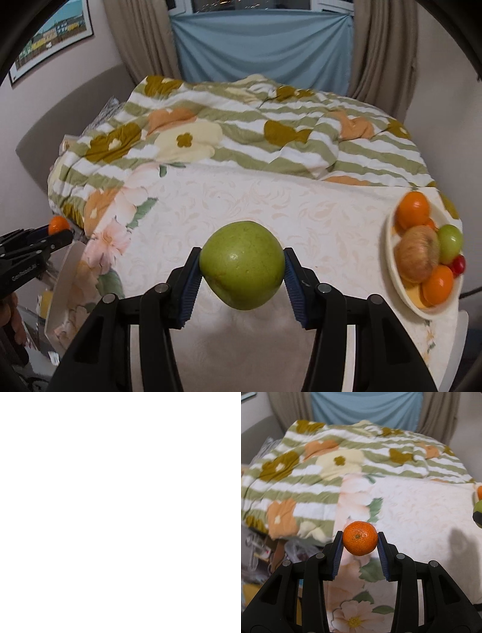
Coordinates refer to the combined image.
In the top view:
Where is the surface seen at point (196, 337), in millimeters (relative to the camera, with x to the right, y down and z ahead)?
(-50, 146, 165)

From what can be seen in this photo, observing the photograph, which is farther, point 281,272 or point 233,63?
point 233,63

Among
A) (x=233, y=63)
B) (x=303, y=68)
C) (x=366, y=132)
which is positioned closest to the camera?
(x=366, y=132)

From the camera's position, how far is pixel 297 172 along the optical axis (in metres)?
0.476

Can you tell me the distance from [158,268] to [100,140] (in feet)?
2.890

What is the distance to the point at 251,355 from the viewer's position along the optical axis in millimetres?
149

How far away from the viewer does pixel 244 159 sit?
1.907 ft

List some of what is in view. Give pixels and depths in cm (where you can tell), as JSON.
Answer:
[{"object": "cream fruit bowl", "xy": [395, 272]}, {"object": "floral-sheeted bed", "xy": [271, 205], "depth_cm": 25.9}, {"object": "rumpled striped quilt", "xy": [241, 132], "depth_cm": 64.3}]

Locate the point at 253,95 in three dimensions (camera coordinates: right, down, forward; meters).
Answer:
(0.065, -0.586, 0.850)

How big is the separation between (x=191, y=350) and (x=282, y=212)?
0.212m

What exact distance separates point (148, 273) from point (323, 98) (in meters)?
1.076

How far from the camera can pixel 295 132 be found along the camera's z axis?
24.12 inches

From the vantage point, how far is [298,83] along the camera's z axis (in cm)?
112.4

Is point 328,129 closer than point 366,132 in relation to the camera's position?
Yes

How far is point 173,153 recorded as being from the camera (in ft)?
2.098

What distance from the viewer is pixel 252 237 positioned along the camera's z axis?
0.303 feet

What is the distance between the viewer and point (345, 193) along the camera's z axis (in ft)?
0.849

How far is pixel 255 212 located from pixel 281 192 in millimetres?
54
